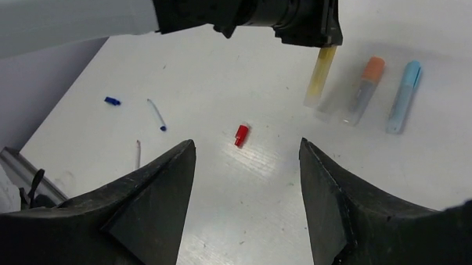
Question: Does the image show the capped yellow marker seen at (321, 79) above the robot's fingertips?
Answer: Yes.

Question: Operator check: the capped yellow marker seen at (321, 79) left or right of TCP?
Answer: right

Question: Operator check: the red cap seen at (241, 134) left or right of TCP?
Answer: left

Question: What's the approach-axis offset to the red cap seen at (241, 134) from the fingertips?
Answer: 21 centimetres in the pointing direction.

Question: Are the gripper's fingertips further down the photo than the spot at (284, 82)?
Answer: Yes.

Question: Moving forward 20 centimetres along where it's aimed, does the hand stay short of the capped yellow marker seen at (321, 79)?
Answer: Yes.

